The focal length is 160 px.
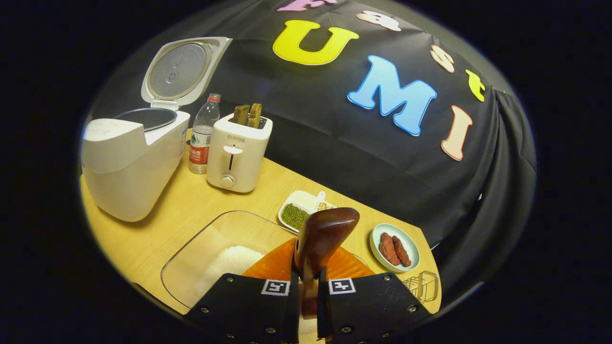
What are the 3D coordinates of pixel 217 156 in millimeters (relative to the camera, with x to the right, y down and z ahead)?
(-169, -40, 254)

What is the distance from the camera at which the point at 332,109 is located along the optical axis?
51.2cm

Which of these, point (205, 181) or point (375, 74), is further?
point (375, 74)

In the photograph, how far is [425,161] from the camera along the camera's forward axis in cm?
53.3

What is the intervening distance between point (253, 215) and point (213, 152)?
0.162 meters

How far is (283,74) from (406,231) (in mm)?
814

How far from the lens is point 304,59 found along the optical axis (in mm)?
413

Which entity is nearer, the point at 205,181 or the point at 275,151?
the point at 205,181

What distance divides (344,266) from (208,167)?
31.3 cm

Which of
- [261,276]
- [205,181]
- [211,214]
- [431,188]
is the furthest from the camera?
[431,188]

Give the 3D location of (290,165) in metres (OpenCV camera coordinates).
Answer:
(-0.066, -0.046, 0.617)

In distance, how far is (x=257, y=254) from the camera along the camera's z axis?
21.1 centimetres

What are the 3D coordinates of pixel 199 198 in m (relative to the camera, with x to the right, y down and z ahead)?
(-0.221, 0.055, 0.256)

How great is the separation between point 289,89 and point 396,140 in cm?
47.2

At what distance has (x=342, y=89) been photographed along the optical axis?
0.475 m

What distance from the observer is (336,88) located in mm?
474

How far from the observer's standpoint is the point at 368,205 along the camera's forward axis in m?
0.641

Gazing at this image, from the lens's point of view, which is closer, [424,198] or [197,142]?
[197,142]

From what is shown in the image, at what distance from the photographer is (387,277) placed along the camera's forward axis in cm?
6.0

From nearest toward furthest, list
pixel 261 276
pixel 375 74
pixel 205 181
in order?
1. pixel 261 276
2. pixel 205 181
3. pixel 375 74

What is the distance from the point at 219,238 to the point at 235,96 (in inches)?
22.44

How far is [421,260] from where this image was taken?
0.324 m

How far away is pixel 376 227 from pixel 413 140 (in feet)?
1.437
